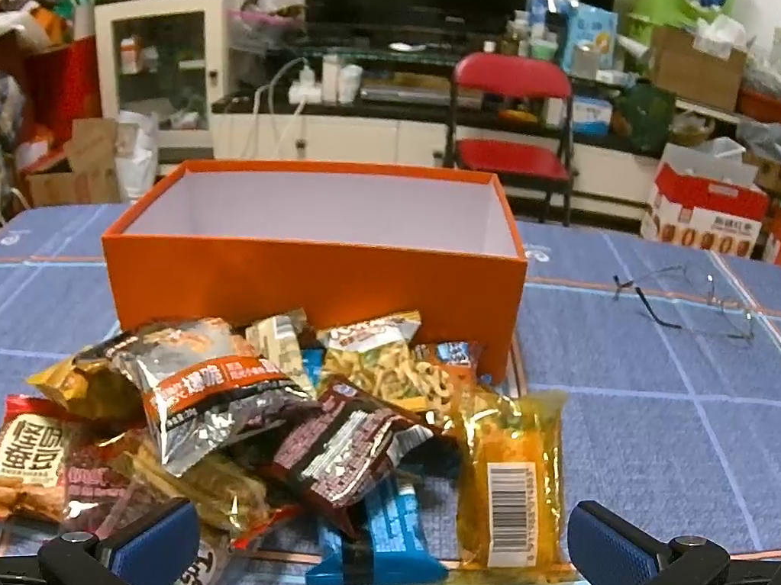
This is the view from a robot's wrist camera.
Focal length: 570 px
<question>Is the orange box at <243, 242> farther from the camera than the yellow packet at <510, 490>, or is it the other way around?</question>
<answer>orange box</answer>
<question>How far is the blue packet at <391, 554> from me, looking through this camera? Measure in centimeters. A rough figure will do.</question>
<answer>27</answer>
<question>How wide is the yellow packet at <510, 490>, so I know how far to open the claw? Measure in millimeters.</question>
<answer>54</answer>
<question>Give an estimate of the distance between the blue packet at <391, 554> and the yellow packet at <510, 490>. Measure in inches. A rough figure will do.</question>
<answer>3</answer>
